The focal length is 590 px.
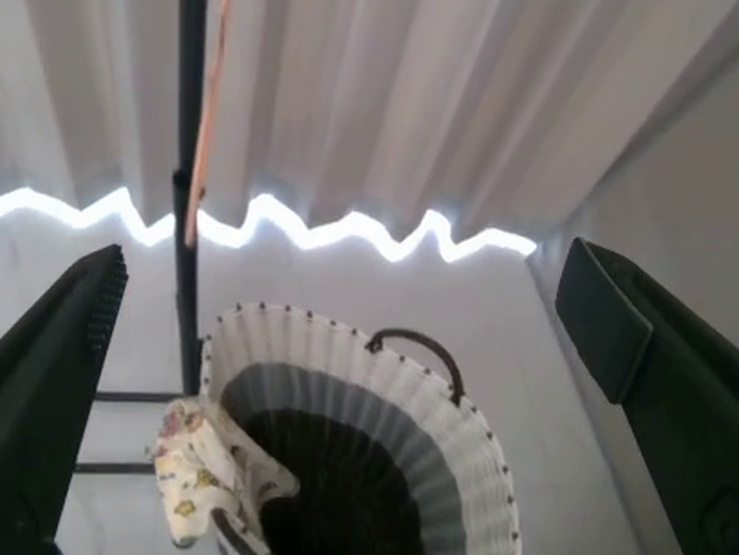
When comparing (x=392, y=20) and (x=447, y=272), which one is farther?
(x=447, y=272)

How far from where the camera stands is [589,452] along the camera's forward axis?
4.561 feet

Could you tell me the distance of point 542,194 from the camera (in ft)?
4.784

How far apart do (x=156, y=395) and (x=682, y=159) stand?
3.782 feet

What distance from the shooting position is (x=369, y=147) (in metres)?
1.286

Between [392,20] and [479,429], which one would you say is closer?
[479,429]

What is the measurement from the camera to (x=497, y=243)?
161.6 cm

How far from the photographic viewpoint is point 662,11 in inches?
42.23

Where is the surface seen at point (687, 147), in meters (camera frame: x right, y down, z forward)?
(0.618, -0.256, 1.215)

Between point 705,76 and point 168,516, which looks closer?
point 168,516

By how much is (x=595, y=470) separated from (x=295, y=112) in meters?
1.030

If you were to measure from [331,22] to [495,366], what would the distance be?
0.864 m

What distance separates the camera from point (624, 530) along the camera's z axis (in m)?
1.318

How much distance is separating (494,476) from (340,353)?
268mm

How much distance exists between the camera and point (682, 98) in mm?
1210

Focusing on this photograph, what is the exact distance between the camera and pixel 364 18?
100.2 centimetres

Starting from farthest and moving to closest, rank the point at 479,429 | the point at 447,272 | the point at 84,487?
the point at 447,272
the point at 84,487
the point at 479,429

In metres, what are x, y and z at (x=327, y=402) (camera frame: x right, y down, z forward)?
(-0.071, 0.204, 0.955)

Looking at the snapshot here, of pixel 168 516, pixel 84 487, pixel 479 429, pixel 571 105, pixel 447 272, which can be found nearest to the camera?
pixel 168 516

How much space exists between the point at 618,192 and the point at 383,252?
552 millimetres

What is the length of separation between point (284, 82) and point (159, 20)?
0.258 meters

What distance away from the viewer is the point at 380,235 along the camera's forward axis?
60.03 inches

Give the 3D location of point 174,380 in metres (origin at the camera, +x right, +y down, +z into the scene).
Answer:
(-0.407, 0.214, 1.171)
